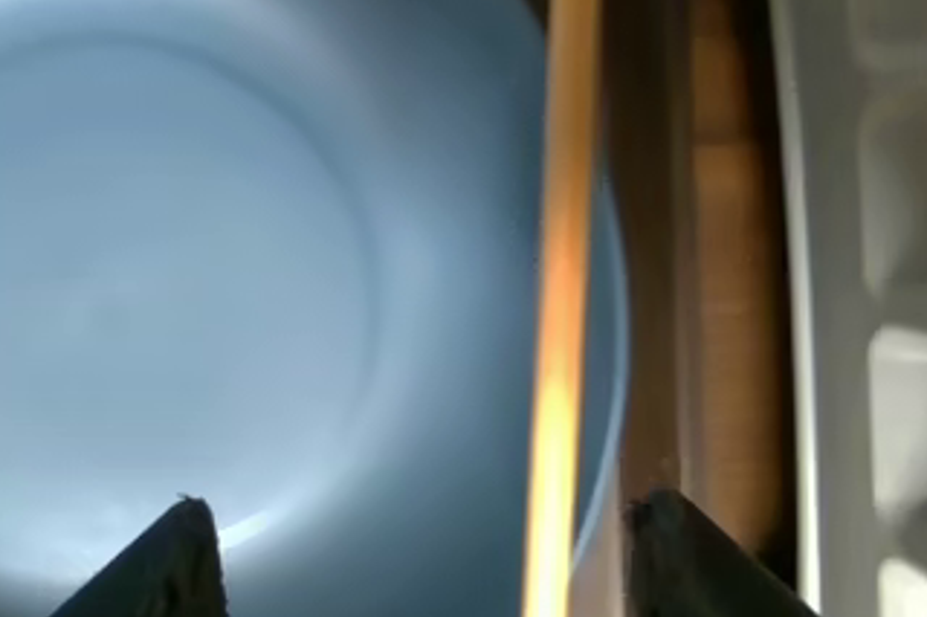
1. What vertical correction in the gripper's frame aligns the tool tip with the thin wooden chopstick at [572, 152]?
2.0 cm up
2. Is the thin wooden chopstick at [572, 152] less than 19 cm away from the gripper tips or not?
yes
